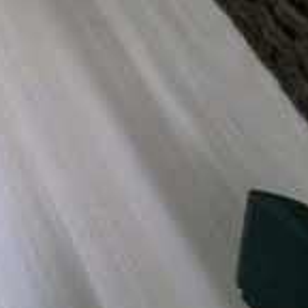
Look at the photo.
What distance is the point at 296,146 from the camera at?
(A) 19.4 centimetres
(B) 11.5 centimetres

(A)

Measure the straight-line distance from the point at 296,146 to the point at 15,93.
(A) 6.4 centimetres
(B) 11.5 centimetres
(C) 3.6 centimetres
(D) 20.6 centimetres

(B)

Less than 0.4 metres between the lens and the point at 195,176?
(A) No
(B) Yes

(B)

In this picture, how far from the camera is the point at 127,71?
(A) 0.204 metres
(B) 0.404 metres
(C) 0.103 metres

(A)

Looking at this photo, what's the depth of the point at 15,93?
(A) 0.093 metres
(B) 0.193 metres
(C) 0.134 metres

(B)

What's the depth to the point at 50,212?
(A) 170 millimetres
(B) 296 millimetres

(A)

